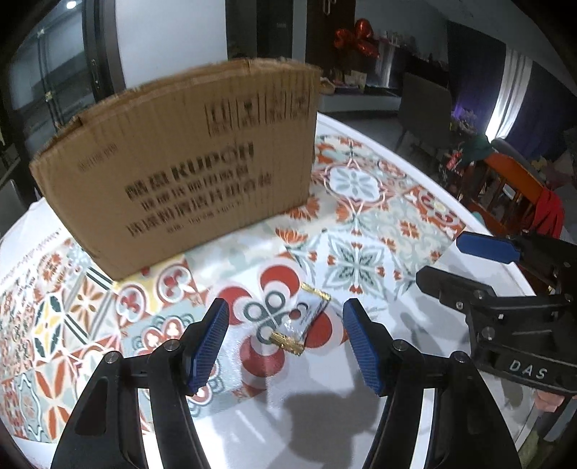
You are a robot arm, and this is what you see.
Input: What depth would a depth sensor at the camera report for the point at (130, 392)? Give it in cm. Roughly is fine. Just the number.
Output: 5
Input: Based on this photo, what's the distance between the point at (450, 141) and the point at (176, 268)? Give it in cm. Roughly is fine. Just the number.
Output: 145
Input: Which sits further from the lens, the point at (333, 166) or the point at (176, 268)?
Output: point at (333, 166)
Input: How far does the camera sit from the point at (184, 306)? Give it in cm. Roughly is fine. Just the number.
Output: 17
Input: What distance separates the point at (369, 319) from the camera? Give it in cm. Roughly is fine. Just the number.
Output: 9
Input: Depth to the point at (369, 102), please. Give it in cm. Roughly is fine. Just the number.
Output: 208
